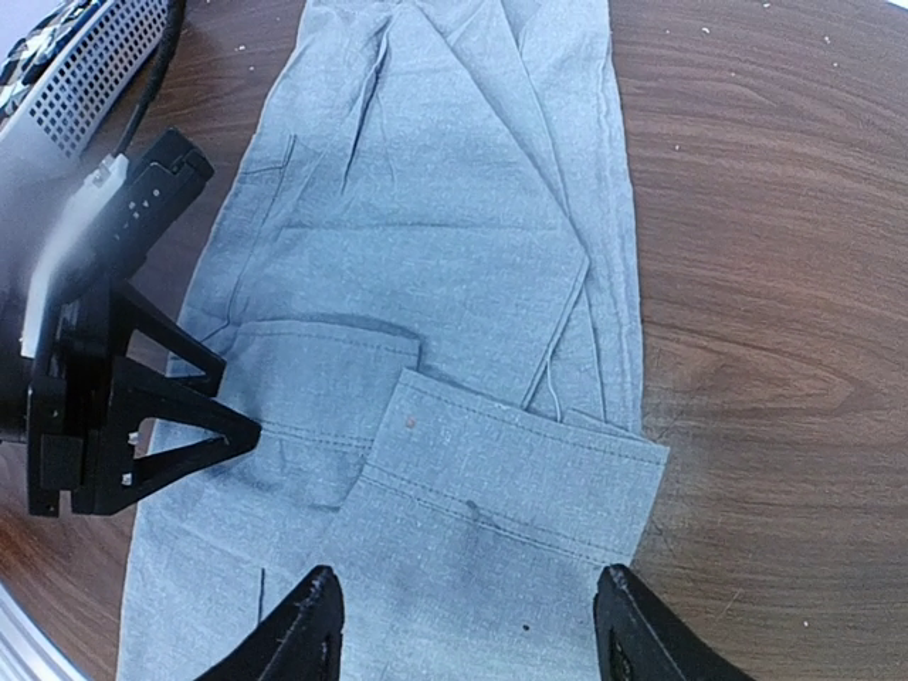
how far sideways is the cloth located at x=414, y=294 from the tool tip
0.024 m to the left
How far in front of the tool tip does the cloth located at x=414, y=294 sit along the gripper's axis, ignoring sideways offset?
~0.150 m
Which vertical adjustment, up or down in the camera picture, aims the jaws straight at the cloth located at x=414, y=294?
up
